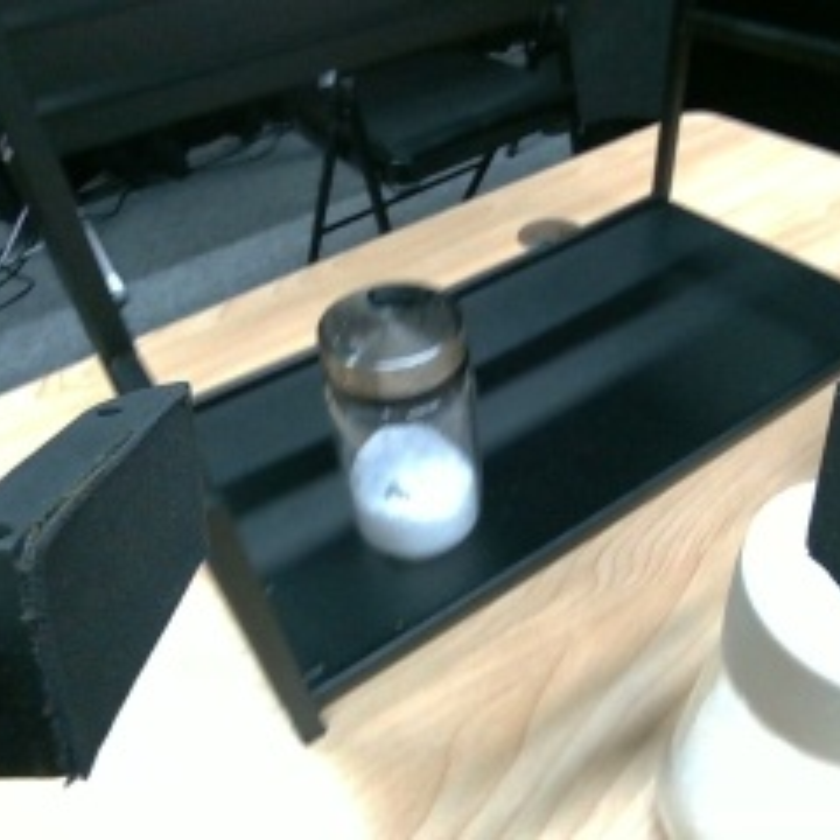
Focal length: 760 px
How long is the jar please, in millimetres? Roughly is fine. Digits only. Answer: 112
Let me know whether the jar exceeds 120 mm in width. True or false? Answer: false
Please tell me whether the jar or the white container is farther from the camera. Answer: jar
